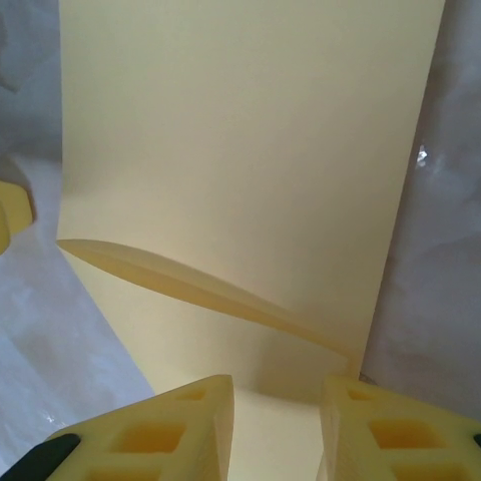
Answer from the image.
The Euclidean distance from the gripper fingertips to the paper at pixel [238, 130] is 6.4 cm.
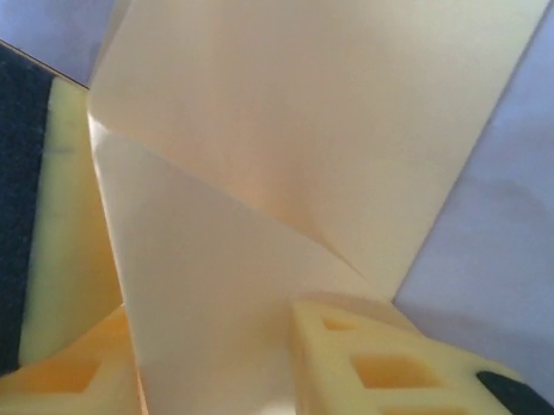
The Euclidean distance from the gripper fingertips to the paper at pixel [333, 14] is 6.5 cm.
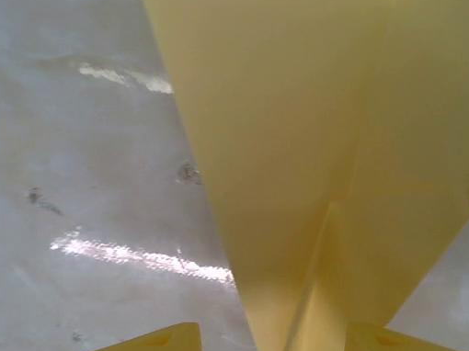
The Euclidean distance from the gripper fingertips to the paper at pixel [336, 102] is 7.1 cm.
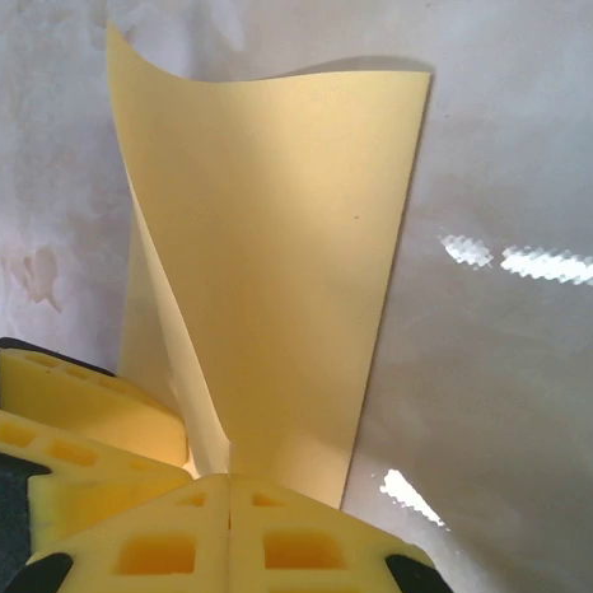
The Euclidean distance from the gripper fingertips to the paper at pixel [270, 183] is 6.7 cm.
